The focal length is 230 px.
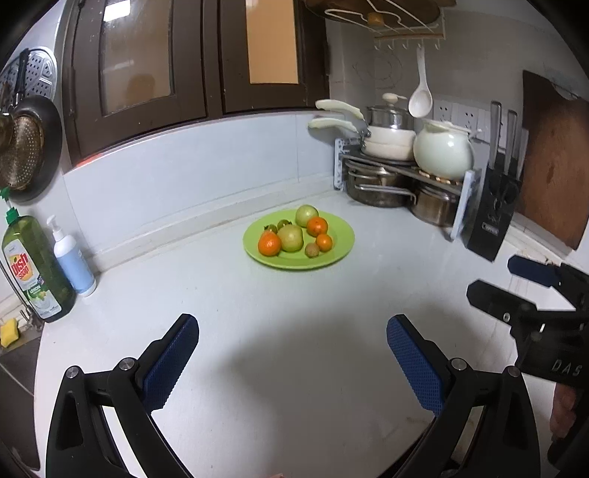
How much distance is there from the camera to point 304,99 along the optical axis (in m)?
0.61

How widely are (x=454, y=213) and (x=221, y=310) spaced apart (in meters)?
0.56

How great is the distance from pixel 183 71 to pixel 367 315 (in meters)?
0.64

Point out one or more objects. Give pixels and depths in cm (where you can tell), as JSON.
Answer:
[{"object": "dish soap bottle", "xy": [35, 266]}, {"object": "pump bottle", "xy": [74, 259]}, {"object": "white kettle", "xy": [444, 151], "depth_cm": 38.2}, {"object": "small brown fruit", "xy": [312, 250], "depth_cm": 40.2}, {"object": "green plate", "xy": [340, 236], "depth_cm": 45.6}, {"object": "black knife block", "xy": [493, 218]}]

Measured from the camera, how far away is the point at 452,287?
0.33 m

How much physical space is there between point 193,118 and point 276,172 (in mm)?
266

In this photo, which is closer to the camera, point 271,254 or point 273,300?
point 273,300

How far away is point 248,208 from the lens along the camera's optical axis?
22.73 inches

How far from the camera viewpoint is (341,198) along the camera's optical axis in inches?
26.05

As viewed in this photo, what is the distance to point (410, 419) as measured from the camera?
0.529 feet

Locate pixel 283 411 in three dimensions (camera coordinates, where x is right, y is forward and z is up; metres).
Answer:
(-0.011, 0.189, -0.179)

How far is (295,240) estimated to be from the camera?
1.333ft

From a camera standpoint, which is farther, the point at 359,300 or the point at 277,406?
the point at 359,300

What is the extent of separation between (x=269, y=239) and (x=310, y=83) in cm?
52.9

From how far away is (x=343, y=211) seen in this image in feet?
1.91

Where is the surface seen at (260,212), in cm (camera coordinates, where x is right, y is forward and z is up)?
(-9.0, 59.8, 6.9)

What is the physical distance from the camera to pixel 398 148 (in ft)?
1.68

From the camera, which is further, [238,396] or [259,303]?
[259,303]
